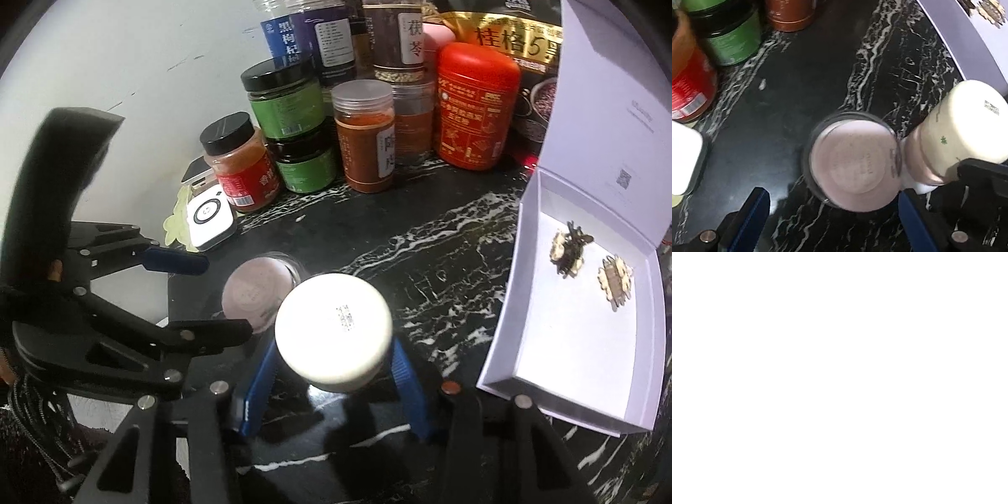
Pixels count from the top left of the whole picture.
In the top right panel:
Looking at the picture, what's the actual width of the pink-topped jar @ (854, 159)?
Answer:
Around 6.3 cm across.
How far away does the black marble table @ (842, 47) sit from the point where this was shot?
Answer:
Estimated at 23.5 cm.
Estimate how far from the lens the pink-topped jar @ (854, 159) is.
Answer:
The pink-topped jar @ (854, 159) sits about 13.1 cm away.
